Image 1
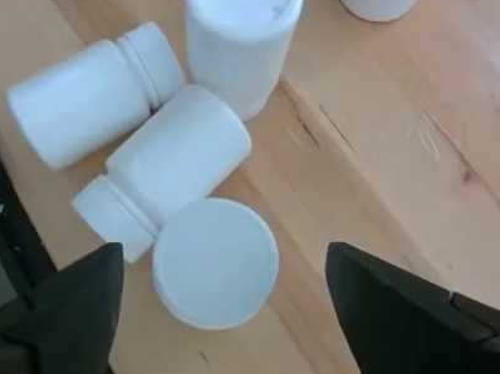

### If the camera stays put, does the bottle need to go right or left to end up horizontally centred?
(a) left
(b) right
(b)

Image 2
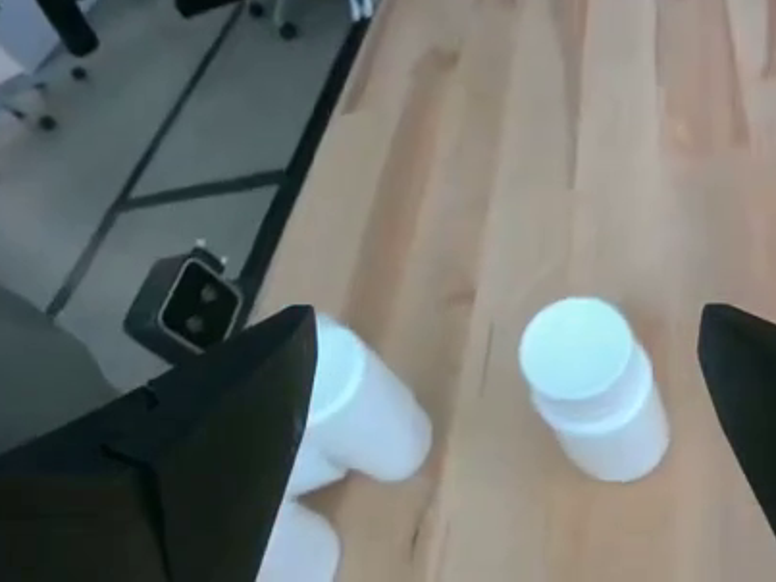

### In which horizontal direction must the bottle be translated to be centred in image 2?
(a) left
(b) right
(a)

